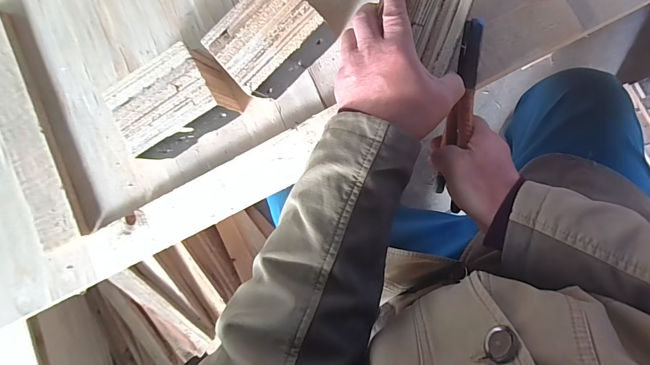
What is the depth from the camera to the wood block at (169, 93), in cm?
43.4
